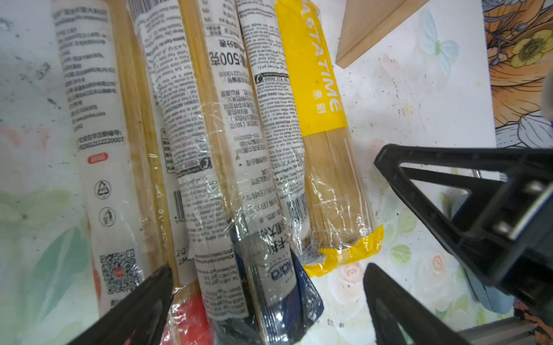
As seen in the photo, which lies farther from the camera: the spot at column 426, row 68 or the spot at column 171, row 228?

That would be the spot at column 426, row 68.

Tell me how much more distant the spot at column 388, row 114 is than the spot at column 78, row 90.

5.9 inches, approximately.

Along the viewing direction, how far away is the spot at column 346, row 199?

About 7.0 inches.

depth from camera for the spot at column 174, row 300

4.7 inches.

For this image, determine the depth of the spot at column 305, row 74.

It's 7.2 inches away.

